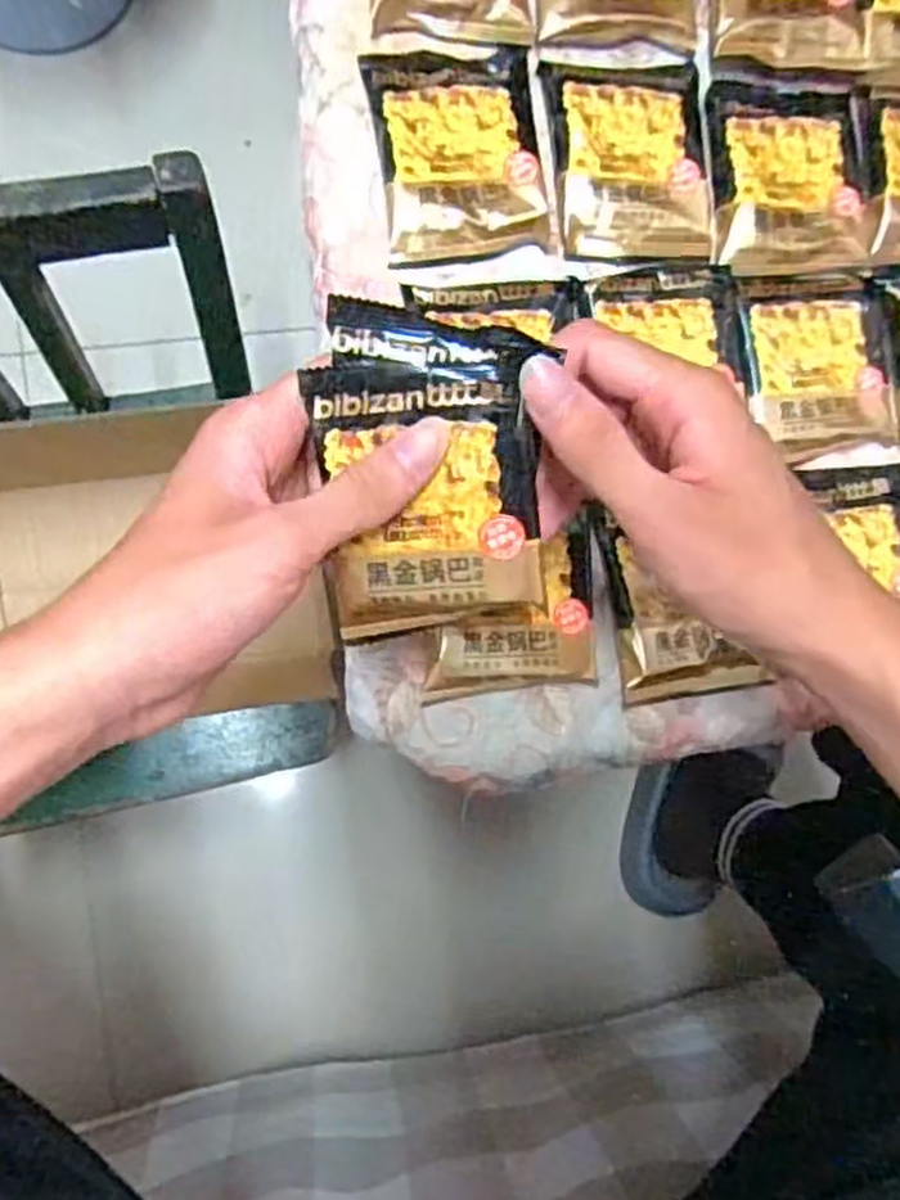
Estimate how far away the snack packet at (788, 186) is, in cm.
43.4
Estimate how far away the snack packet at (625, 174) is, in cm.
42.1
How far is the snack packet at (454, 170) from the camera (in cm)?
40.6
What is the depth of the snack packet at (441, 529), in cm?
30.8
